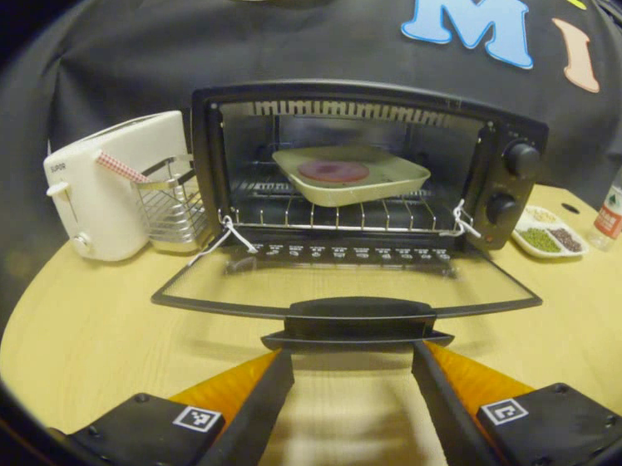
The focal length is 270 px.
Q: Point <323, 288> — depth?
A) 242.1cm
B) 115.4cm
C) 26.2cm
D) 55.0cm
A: C
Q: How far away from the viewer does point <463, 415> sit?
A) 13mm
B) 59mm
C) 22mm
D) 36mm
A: B
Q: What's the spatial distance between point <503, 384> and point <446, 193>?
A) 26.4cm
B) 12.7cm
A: A
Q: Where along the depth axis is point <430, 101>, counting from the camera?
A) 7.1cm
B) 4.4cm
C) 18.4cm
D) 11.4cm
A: C
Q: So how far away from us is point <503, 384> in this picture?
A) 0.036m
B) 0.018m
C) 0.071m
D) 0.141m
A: C
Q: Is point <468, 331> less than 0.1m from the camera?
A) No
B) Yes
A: A
